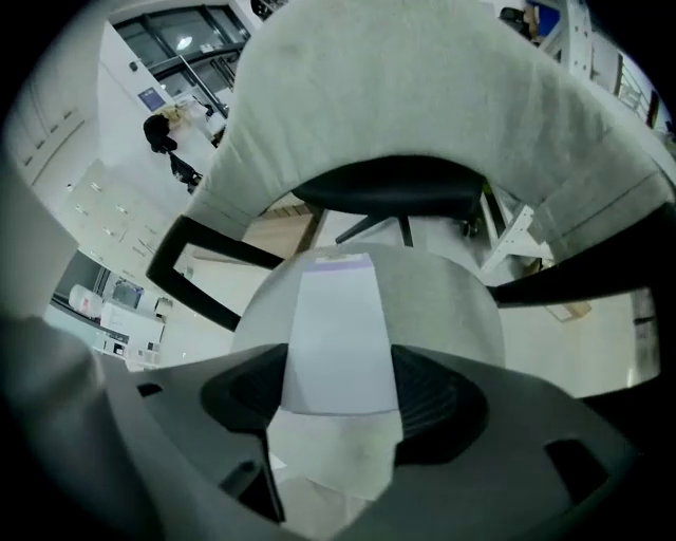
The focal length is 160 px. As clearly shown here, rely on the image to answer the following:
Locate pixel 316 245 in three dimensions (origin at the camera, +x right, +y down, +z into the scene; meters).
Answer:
(-0.132, -0.127, 0.920)

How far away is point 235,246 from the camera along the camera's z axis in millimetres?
283

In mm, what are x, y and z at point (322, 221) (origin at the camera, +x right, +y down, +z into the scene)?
(-104, -295, 995)

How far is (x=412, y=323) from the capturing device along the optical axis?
0.189m

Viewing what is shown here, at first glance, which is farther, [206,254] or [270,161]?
[206,254]

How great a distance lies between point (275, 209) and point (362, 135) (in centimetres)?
92.0

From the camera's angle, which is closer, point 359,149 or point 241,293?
point 359,149

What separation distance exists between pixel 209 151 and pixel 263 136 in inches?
121.63

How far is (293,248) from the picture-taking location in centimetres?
84.9

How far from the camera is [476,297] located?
0.597 ft

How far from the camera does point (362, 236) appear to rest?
842 mm

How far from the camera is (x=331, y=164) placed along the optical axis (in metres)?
0.255

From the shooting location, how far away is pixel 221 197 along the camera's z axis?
0.739 feet

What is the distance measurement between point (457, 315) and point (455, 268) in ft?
0.247

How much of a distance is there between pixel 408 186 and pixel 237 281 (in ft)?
4.034

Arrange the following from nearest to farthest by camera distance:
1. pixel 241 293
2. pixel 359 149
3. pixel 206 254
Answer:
1. pixel 359 149
2. pixel 241 293
3. pixel 206 254

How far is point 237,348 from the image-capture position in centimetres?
26.5
